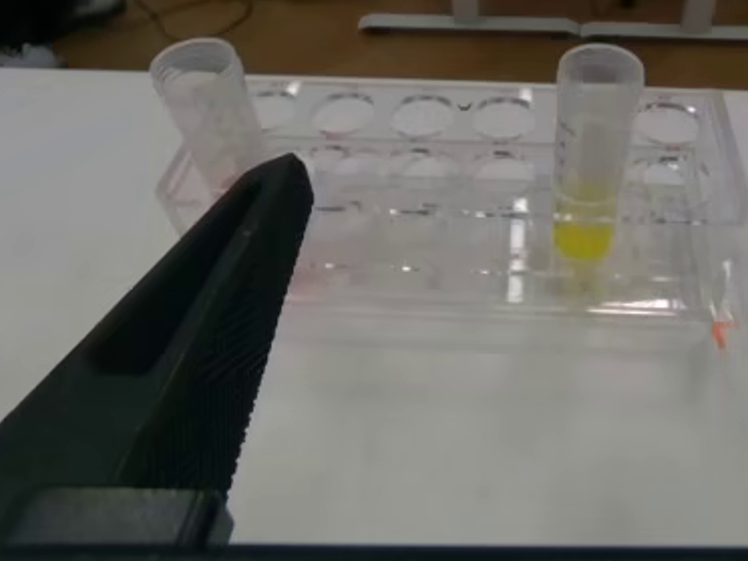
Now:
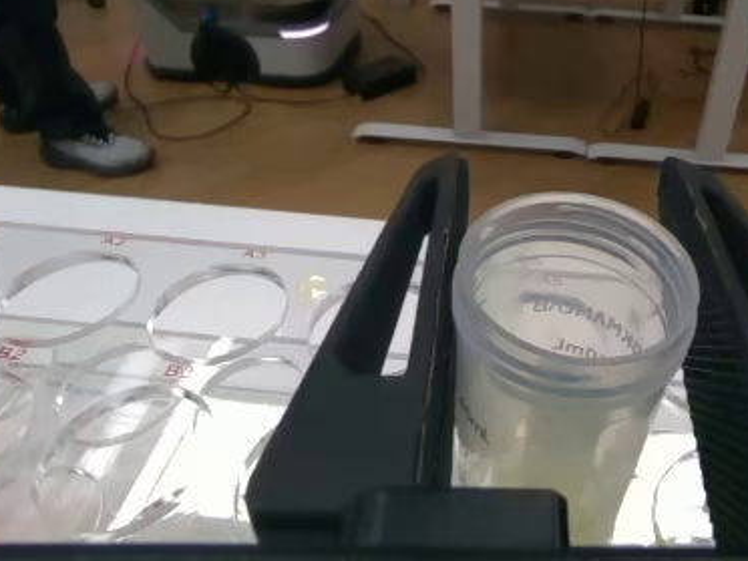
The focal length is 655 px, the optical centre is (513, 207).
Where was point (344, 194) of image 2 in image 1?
hidden
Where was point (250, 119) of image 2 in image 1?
[254, 18]
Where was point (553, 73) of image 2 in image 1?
out of view
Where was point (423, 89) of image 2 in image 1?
out of view
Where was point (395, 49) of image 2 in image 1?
out of view
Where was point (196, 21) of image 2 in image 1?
out of view
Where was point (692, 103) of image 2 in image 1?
out of view
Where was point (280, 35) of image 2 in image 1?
out of view
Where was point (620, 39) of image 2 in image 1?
out of view
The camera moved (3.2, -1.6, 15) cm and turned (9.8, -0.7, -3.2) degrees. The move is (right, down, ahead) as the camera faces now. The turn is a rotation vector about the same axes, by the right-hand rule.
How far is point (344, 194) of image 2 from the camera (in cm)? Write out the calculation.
In image 1: hidden, so can't triangulate
Estimated depth ≈ 148.9 cm
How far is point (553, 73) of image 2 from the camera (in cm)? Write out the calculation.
In image 1: out of view, so can't triangulate
Estimated depth ≈ 202.5 cm
